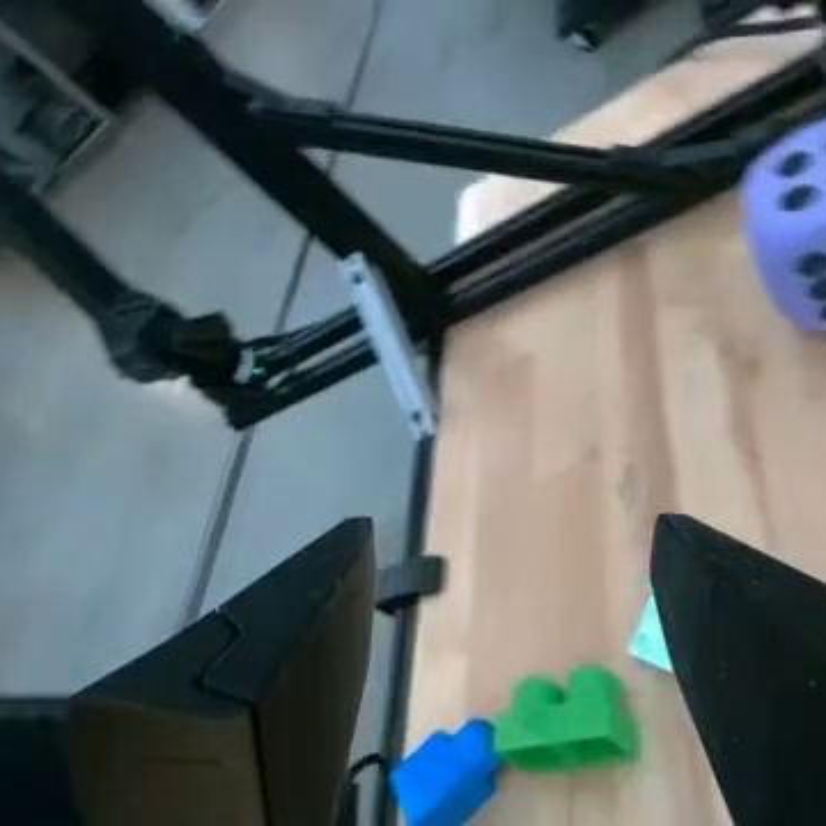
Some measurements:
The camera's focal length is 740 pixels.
Prompt: Next, the distance between the green brick seen at [565, 730] and the small blue brick seen at [443, 781]. No need to be exact.
Response: I get 3 inches.

Prompt: camera to the small blue brick seen at [443, 781] distance pls
No need to be exact.
Response: The camera is 15 inches from the small blue brick seen at [443, 781].

Prompt: how far away is the green brick seen at [565, 730] from the camera in this shot
No need to be exact.
Response: About 14 inches from the camera.

